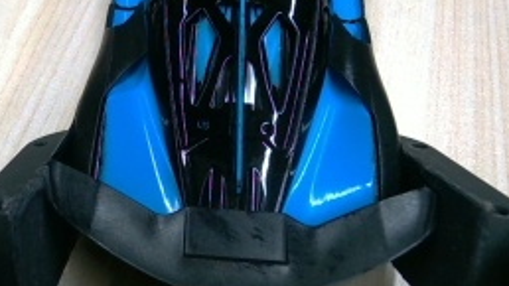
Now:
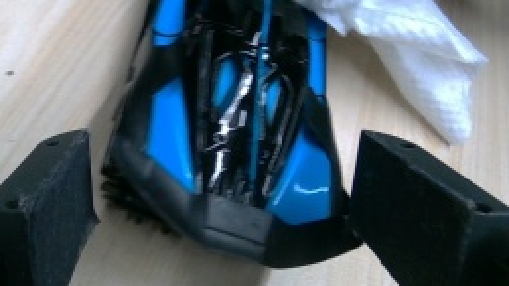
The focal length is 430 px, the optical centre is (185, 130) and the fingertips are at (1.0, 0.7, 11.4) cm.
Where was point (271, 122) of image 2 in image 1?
[277, 82]
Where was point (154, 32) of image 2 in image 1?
[115, 8]
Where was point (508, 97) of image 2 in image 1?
out of view
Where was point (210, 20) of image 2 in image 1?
out of view
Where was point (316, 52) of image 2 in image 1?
out of view
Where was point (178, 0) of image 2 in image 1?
out of view
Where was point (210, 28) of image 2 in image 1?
out of view
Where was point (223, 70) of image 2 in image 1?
[199, 31]
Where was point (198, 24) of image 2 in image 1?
out of view
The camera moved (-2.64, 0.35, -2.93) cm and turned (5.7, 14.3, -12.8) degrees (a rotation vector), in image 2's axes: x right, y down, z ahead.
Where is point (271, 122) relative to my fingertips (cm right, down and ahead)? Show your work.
Match in image 1: (277, 82)
Lens distortion: small
Corrected for the turn = (277, 82) rotated by (-5.7, -14.3, 12.8) degrees = (172, 135)
Parallax in x = 172 - 271 = -99 px
Pixels from centre = 172 - 185 = -13 px
Depth = (focal length * move right - pixels from centre * move ahead) / parallax = (430 * (-2.64) - (-13) * (-2.93)) / (-99) = (-1135.2 - 38.09) / (-99) = -1173.29 / (-99) = 11.9 cm
Right of the camera = (x - centre x) * depth / focal length = (271 - 185) * 11.9 / 430 = 2.4 cm
Down from the camera = (y - centre y) * depth / focal length = (122 - 130) * 11.9 / 430 = -0.2 cm
From the fingertips = (right, down, depth) - fingertips = (2.4, -0.2, 11.9) - (1.0, 0.7, 11.4) = (1.4, -0.9, 0.5) cm
Between the fingers? maybe
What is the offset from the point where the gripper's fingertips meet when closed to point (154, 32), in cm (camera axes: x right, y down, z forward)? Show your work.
Match in image 1: (115, 8)
Lens distortion: small
Corrected for the turn = (115, 8) rotated by (-5.7, -14.3, 12.8) degrees = (28, 21)
Parallax in x = 28 - 154 = -126 px
Pixels from centre = 28 - 185 = -157 px
Depth = (focal length * move right - pixels from centre * move ahead) / parallax = (430 * (-2.64) - (-157) * (-2.93)) / (-126) = (-1135.2 - 460.01) / (-126) = -1595.21 / (-126) = 12.7 cm
Right of the camera = (x - centre x) * depth / focal length = (154 - 185) * 12.7 / 430 = -0.9 cm
Down from the camera = (y - centre y) * depth / focal length = (32 - 130) * 12.7 / 430 = -2.9 cm
From the fingertips = (right, down, depth) - fingertips = (-0.9, -2.9, 12.7) - (1.0, 0.7, 11.4) = (-1.9, -3.6, 1.3) cm
Between the fingers? no
